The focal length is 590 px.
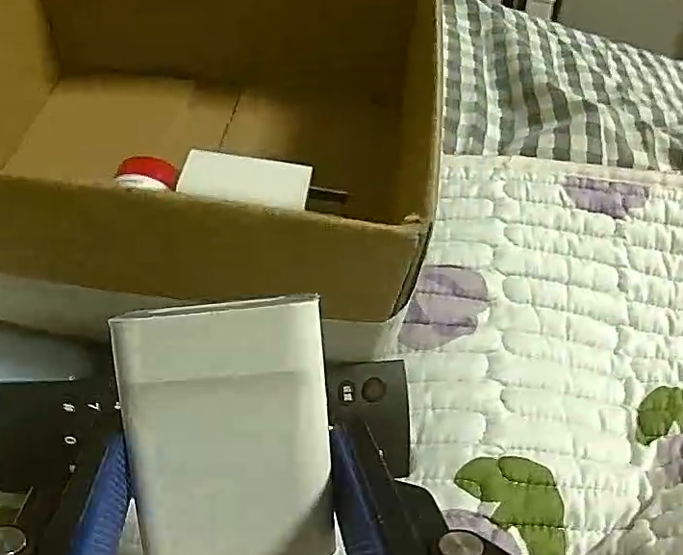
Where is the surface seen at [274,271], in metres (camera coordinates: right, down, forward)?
(-0.018, -0.002, 0.162)

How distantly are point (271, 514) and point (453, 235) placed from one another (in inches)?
7.28

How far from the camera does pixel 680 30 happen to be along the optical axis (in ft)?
4.849

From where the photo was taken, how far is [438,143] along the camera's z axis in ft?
0.535

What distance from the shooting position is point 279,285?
0.166 metres

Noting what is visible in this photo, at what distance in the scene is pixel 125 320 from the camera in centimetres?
10.8

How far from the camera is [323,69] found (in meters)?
0.314

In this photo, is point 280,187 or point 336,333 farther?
point 280,187

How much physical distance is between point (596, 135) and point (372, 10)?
138mm

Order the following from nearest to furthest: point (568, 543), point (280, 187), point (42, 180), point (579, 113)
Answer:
point (42, 180) → point (568, 543) → point (280, 187) → point (579, 113)

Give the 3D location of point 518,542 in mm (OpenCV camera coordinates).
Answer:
(64, 89, 184)

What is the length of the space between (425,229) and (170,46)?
0.232 meters

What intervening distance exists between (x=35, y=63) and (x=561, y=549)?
34.9cm

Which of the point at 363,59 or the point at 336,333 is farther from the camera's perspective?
the point at 363,59

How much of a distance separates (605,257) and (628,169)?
5.9cm

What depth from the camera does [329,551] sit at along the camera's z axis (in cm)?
11.1

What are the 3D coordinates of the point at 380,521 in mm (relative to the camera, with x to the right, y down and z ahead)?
(7, 37, 84)

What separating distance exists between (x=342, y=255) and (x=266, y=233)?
0.020 meters

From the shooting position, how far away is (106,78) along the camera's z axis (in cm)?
32.2

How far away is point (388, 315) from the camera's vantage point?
175mm

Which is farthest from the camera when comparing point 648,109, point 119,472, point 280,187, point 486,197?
point 648,109

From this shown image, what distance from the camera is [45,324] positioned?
8.02 inches
